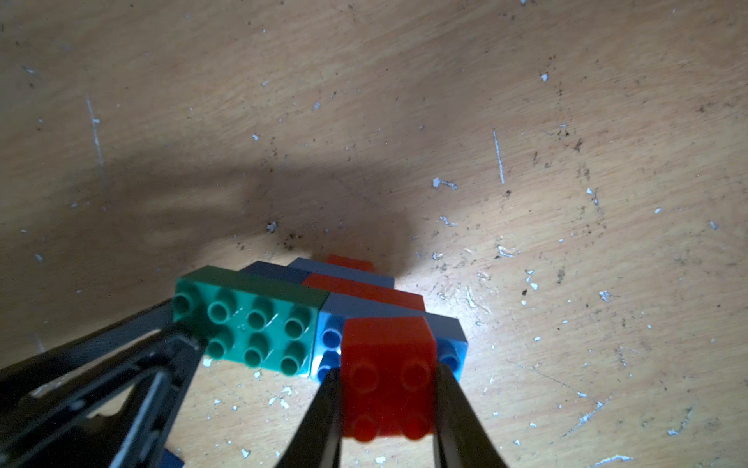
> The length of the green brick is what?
~0.062 m
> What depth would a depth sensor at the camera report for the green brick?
~0.108 m
